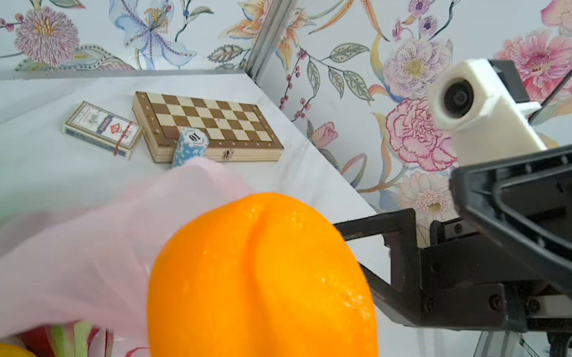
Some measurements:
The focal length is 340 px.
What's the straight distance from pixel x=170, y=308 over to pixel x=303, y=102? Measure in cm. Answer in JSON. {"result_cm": 80.5}
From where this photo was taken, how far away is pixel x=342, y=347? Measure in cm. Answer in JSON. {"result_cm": 7.6}
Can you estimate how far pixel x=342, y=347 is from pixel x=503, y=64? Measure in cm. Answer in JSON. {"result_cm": 20.3}
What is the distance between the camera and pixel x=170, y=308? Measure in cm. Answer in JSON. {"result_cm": 7.2}
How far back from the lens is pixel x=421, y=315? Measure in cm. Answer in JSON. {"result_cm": 20.6}
